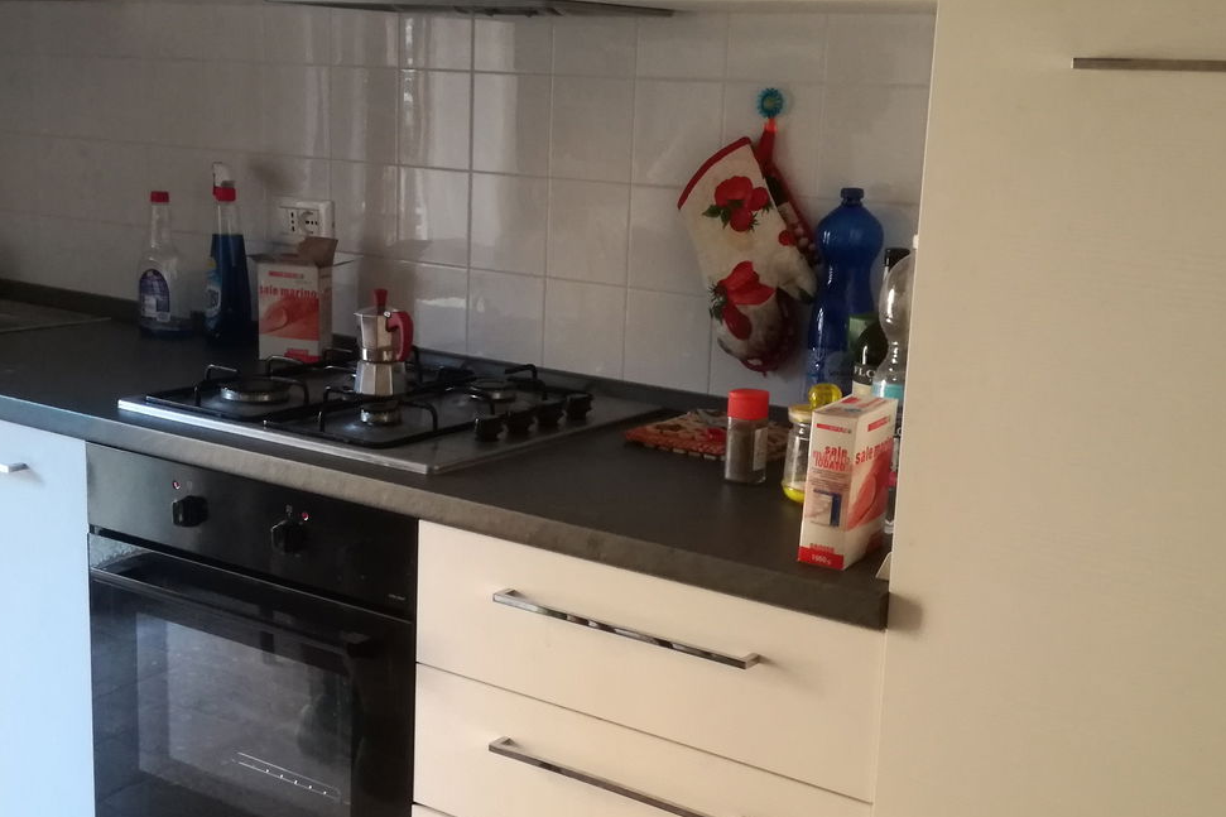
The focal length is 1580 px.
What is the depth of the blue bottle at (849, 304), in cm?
203.5
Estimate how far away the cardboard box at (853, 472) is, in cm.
158.5
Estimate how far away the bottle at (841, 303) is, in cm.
203.5
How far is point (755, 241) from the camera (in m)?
2.154
